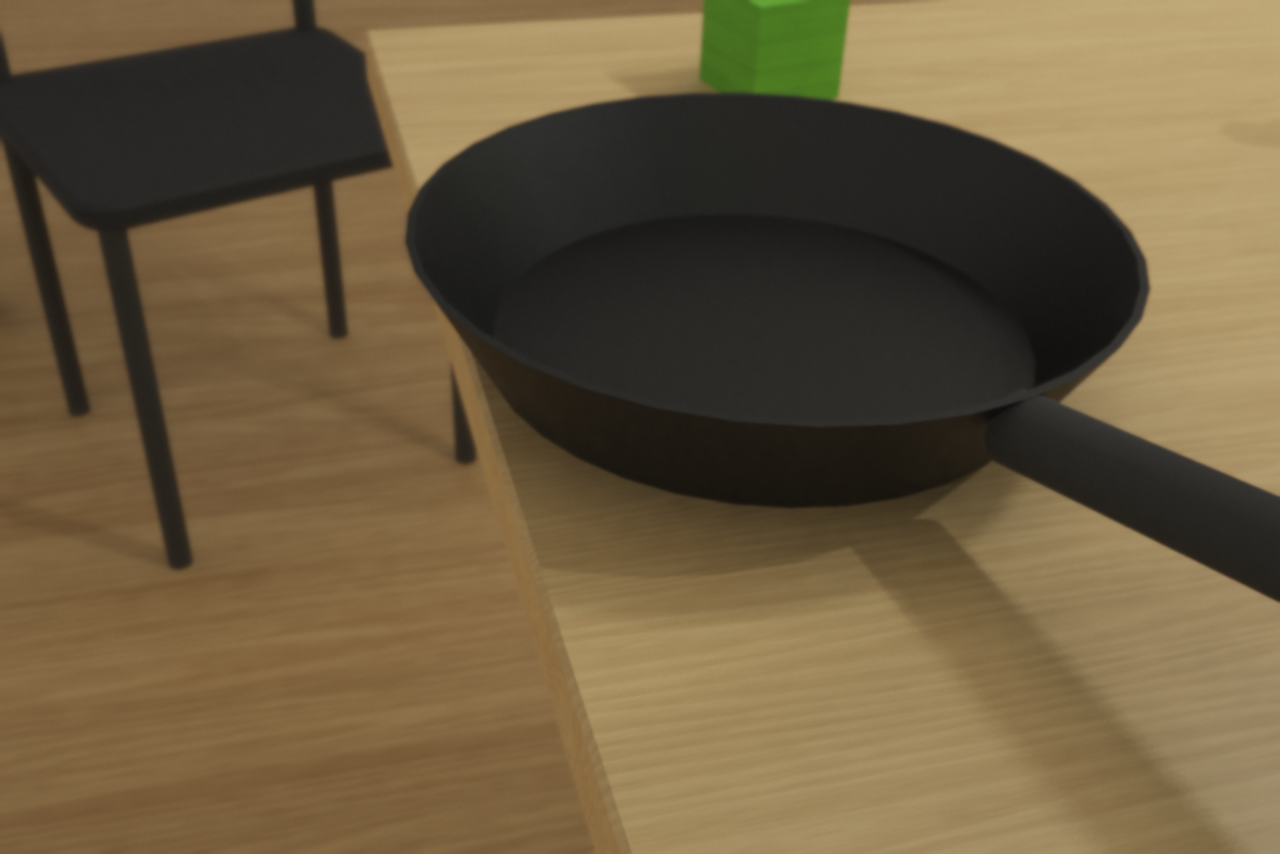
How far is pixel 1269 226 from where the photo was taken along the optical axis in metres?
0.559

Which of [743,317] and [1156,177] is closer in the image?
[743,317]

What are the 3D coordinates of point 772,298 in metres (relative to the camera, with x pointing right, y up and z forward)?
(0.048, 0.046, 0.484)

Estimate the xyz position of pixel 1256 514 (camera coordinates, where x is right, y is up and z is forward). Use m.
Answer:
(0.138, -0.020, 0.299)

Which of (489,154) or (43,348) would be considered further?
(43,348)

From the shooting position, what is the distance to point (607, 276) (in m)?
0.494

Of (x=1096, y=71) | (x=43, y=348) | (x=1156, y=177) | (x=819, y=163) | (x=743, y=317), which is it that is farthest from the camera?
(x=43, y=348)

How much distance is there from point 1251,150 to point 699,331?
0.327m

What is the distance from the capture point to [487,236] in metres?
0.480

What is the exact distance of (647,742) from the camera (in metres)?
0.313

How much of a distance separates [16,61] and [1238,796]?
3126 millimetres

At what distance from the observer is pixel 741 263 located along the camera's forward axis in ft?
1.661

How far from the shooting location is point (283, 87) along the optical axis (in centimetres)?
156.6

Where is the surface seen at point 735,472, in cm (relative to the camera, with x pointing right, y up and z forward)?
(2.6, -1.3, 37.0)

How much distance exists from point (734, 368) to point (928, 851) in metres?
0.192

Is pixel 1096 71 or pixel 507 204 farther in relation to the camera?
pixel 1096 71

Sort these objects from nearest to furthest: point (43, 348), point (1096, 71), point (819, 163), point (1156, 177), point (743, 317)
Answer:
point (743, 317), point (819, 163), point (1156, 177), point (1096, 71), point (43, 348)

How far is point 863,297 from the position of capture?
0.487 metres

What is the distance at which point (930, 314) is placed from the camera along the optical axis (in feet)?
1.570

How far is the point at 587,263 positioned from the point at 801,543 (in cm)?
17.0

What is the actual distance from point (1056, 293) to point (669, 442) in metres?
0.176

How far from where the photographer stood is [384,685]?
141.1cm

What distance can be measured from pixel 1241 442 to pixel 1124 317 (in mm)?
62
